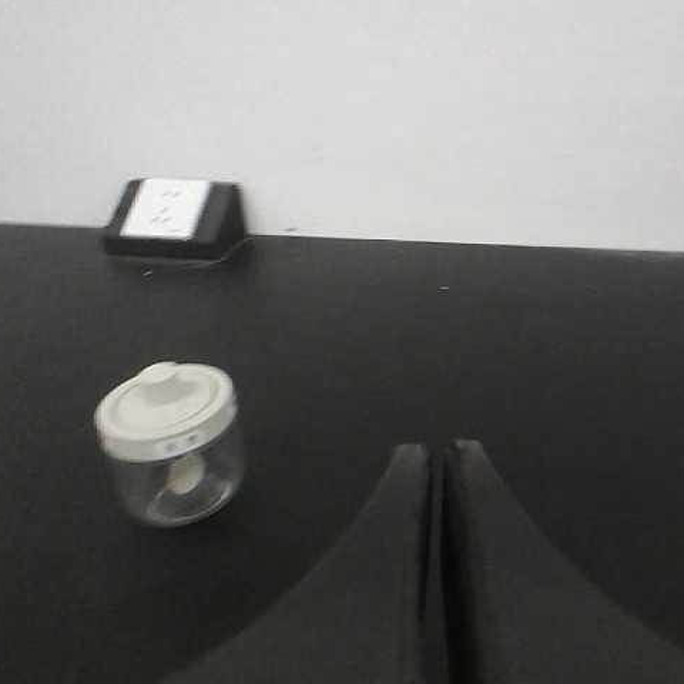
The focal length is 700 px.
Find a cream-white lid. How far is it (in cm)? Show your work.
Pixel: (173, 409)
Endpoints: (151, 365), (180, 454)
Apparent size = √((180 - 151)² + (454 - 365)²) = 94 px
Physical size ≈ 6.1 cm
Depth = focal length · physical size / apparent size = 700 · 6.1 / 94 = 45.4 cm
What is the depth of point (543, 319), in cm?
69.9
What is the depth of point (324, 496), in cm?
48.5
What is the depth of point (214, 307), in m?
0.742
